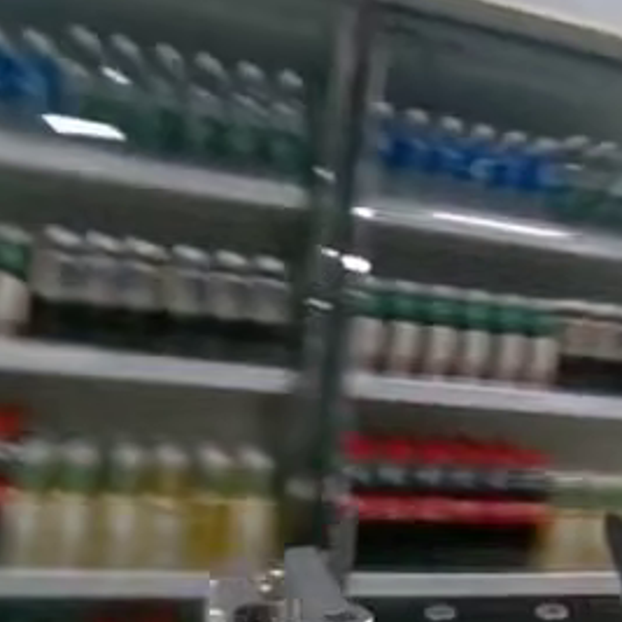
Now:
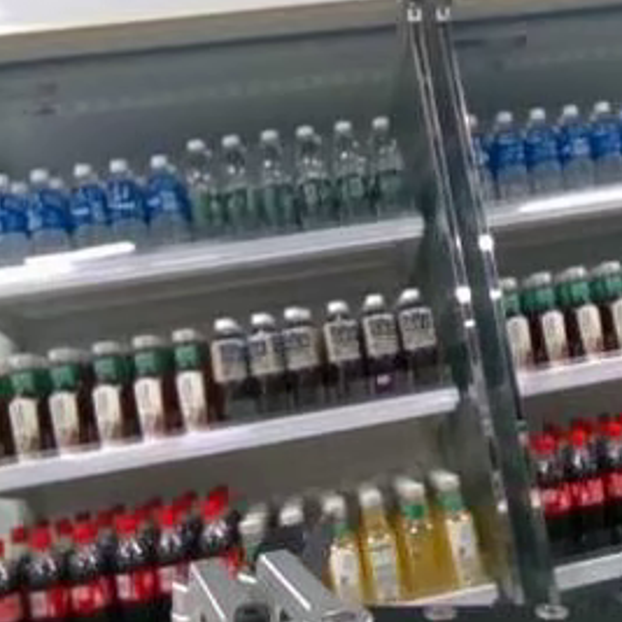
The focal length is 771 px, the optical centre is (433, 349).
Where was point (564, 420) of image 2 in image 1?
[391, 431]
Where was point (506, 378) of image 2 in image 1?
[345, 375]
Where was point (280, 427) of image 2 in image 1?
[95, 361]
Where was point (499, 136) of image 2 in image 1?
[407, 132]
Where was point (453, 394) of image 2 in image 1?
[287, 376]
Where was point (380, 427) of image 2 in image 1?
[207, 385]
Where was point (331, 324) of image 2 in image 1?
[180, 270]
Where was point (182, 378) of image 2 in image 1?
out of view
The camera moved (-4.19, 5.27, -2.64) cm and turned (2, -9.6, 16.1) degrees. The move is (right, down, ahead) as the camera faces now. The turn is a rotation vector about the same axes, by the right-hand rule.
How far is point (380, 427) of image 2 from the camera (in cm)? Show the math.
Match in image 1: (207, 385)
Lens distortion: small
Without the rotation = (207, 385) rotated by (-2, 9.6, -16.1) degrees = (362, 452)
Shift in y = 452 - 427 = 25 px
Pixels from centre = 452 - 349 = 103 px
Depth = (focal length × move down - pixels from centre × move ahead) / shift = (771 × 5.27 - 103 × (-2.64)) / 25 = (4063.17 - (-271.92)) / 25 = 4335.09 / 25 = 173.4 cm
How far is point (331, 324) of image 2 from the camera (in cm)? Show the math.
Match in image 1: (180, 270)
Lens distortion: small
Without the rotation = (180, 270) rotated by (-2, 9.6, -16.1) degrees = (308, 352)
Shift in y = 352 - 324 = 28 px
Pixels from centre = 352 - 349 = 3 px
Depth = (focal length × move down - pixels from centre × move ahead) / shift = (771 × 5.27 - 3 × (-2.64)) / 28 = (4063.17 - (-7.92)) / 28 = 4071.09 / 28 = 145.4 cm
